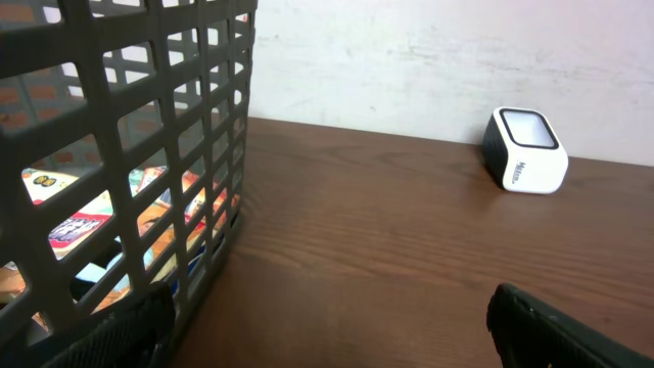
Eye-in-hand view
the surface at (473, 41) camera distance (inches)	20.6
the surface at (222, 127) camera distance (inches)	8.5
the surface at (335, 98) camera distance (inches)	23.2
